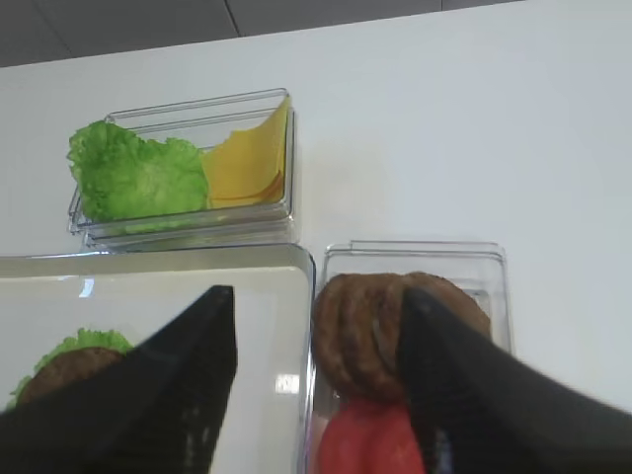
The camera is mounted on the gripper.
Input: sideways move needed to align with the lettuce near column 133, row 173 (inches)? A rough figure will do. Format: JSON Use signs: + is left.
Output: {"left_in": 7}
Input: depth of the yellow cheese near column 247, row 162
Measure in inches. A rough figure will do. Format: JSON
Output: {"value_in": 18}
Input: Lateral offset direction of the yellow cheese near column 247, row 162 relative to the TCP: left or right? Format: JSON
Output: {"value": "left"}
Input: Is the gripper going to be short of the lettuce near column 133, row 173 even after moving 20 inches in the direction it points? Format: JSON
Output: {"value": false}
